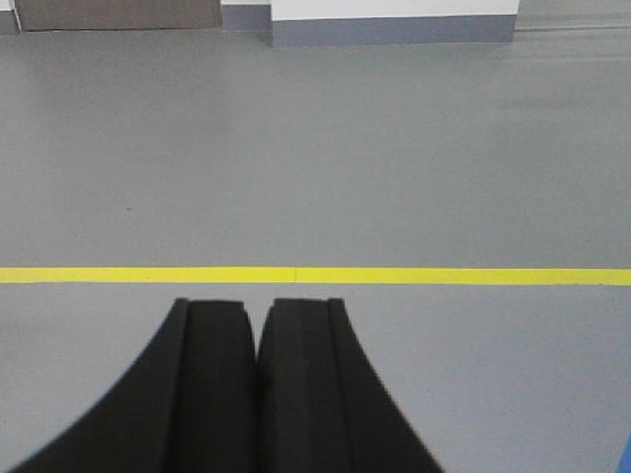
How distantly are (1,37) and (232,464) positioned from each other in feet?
10.589

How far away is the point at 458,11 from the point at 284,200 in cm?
132.4

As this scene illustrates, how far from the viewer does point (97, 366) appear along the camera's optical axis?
1.282 meters

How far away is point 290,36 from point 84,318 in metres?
1.642

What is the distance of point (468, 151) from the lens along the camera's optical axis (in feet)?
6.329

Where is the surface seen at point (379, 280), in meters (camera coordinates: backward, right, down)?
(-1.480, 0.141, 0.096)

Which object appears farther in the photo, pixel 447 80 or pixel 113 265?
pixel 447 80

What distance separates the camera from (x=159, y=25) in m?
2.838

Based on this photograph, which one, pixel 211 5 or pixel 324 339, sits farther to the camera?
pixel 211 5

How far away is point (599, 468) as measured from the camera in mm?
1120

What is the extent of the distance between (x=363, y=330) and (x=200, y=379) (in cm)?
125.5

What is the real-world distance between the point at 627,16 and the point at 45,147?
231.9 centimetres

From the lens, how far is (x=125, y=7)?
278.9cm

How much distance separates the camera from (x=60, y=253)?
5.119ft

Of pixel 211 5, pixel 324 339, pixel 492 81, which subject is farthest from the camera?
pixel 211 5

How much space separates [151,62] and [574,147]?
1.583 meters

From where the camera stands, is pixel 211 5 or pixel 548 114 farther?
pixel 211 5

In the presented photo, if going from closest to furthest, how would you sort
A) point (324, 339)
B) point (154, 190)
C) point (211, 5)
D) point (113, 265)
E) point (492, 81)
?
1. point (324, 339)
2. point (113, 265)
3. point (154, 190)
4. point (492, 81)
5. point (211, 5)

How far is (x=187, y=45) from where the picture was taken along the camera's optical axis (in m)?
2.684

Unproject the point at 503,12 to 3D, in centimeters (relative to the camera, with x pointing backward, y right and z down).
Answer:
(-258.0, 73.5, -88.1)

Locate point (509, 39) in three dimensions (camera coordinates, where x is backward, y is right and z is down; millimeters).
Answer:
(-2628, 772, -789)

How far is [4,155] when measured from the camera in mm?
1951

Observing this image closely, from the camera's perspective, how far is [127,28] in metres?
2.849
